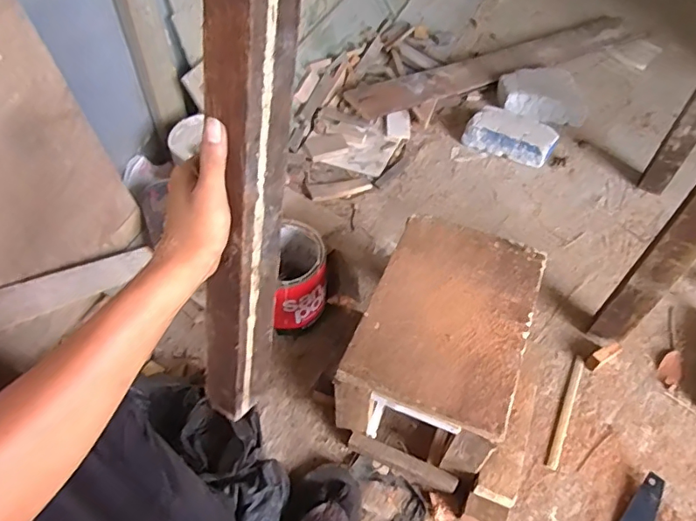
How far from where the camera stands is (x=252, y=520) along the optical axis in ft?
2.275

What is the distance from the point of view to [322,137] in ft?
4.224

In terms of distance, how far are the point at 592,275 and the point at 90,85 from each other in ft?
3.443

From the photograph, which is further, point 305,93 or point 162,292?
point 305,93

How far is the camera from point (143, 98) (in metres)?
1.077

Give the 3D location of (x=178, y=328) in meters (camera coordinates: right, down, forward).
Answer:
(-0.313, 0.125, 0.951)

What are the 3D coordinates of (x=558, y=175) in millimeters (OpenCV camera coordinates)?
(511, -207, 1246)

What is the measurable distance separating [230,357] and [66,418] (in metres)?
0.175

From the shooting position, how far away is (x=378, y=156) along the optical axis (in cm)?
126.4

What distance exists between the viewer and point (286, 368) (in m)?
0.905

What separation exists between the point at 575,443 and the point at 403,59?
1.153 metres

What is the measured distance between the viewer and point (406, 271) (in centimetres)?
77.9

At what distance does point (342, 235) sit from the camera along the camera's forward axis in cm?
110.1

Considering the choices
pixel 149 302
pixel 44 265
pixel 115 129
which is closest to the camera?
pixel 149 302

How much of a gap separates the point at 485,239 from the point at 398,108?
64.5 cm

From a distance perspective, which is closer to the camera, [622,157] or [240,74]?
[240,74]

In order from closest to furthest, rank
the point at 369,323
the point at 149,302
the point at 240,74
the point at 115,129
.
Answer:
1. the point at 240,74
2. the point at 149,302
3. the point at 369,323
4. the point at 115,129

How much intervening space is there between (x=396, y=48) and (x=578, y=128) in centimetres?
58.2

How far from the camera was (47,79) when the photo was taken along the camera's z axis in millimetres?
786

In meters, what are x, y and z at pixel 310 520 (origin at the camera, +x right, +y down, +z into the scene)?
(-0.052, 0.367, 0.722)

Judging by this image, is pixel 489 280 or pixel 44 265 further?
pixel 44 265

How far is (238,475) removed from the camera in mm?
726

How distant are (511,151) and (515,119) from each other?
8.5cm
